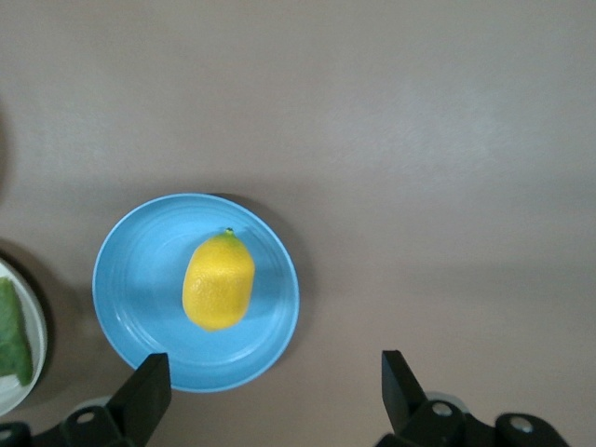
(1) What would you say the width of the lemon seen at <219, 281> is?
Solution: 5.8 centimeters or so.
